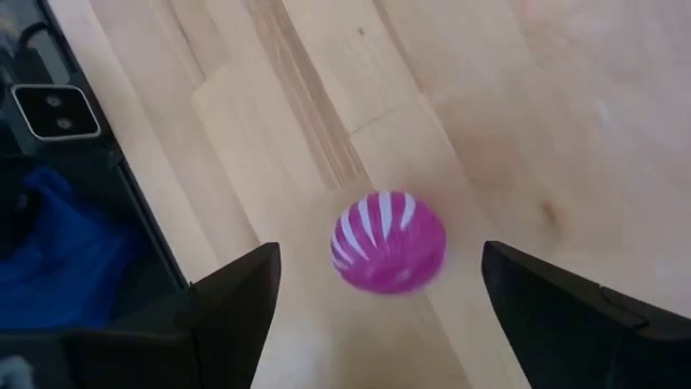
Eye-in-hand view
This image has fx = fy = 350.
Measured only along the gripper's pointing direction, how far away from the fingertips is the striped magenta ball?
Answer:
1.3 inches
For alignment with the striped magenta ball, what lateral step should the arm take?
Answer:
right 0.3 inches
